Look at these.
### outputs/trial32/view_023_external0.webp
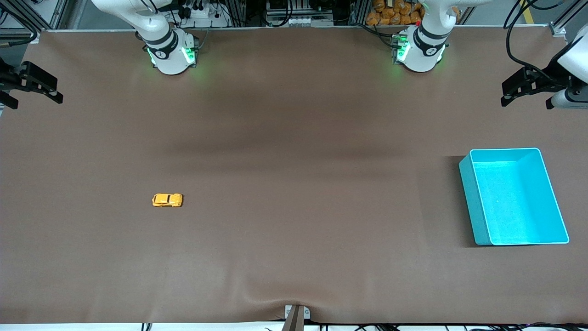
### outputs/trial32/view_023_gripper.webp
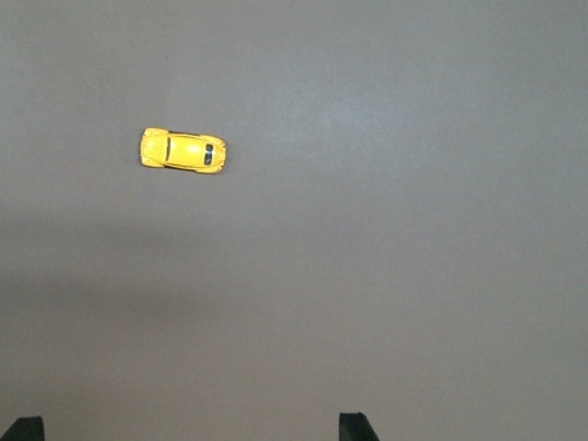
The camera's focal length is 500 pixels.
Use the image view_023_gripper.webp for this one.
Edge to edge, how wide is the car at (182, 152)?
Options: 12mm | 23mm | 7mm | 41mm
41mm

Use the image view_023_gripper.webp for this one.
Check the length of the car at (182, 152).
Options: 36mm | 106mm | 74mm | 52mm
106mm

